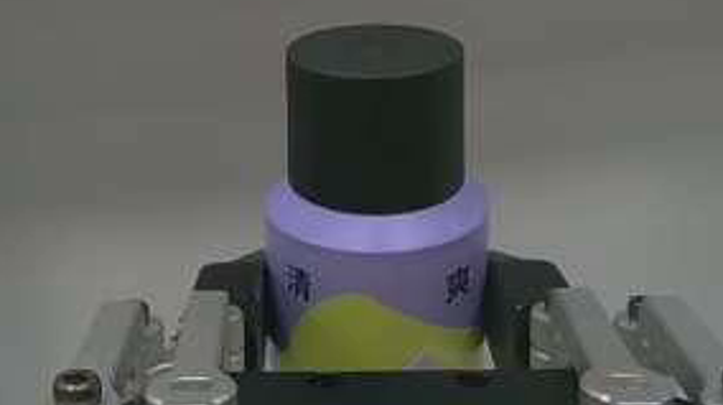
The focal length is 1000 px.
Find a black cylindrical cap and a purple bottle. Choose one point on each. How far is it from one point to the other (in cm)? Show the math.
Black cylindrical cap: pixel (375, 90), depth ≈ 17.5 cm
Purple bottle: pixel (375, 220), depth ≈ 18.1 cm
Offset in the image plane ≈ 2.4 cm
Depth offset = 18.1 − 17.5 = 0.6 cm
Straight-line distance = √(offset in the image plane² + depth offset²) = √(2.4² + 0.6²) = 2.5 cm
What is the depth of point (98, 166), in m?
0.307
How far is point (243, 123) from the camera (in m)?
0.309
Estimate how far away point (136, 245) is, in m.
0.307
